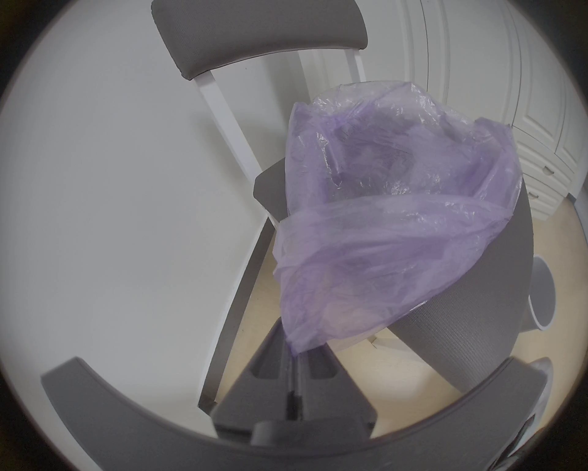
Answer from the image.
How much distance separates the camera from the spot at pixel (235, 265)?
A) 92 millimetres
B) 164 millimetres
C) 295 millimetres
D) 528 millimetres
D)
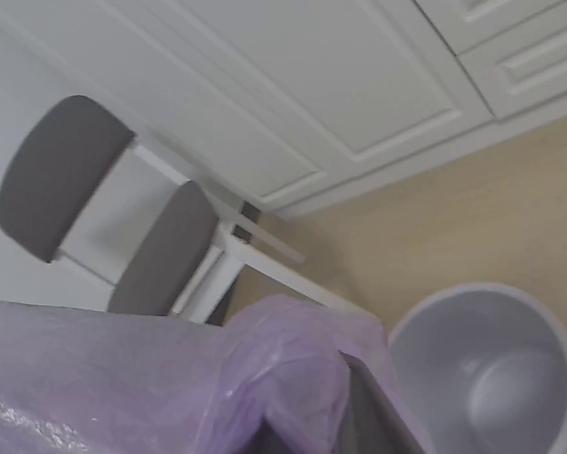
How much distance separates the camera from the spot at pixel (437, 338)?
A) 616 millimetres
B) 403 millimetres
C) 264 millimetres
B)
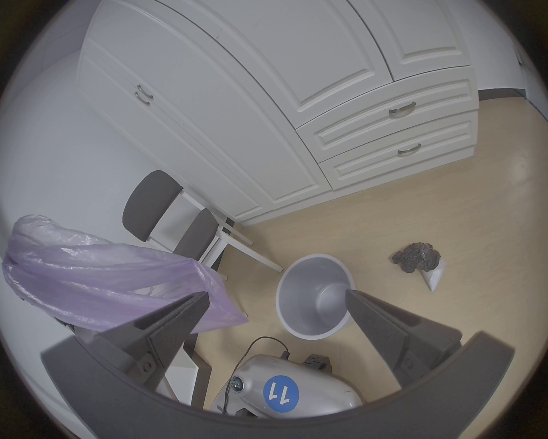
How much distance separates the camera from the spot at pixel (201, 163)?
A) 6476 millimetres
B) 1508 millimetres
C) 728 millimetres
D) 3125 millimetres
C)
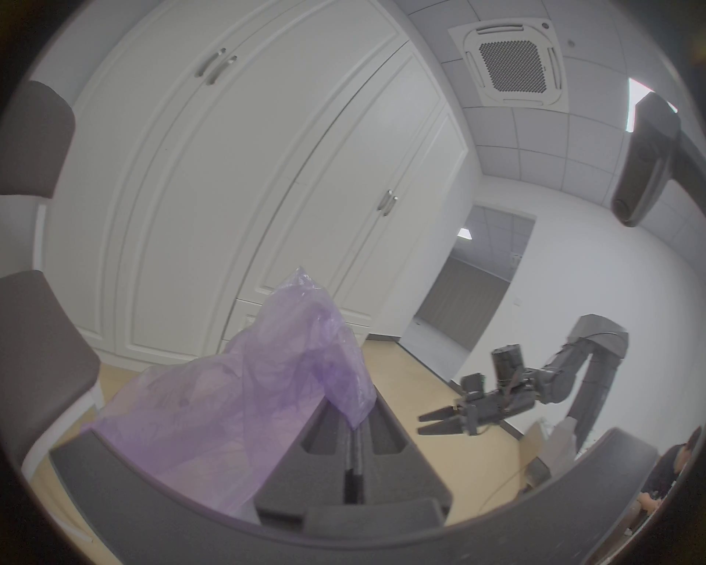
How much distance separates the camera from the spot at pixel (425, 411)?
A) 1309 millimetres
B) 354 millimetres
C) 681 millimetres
A)
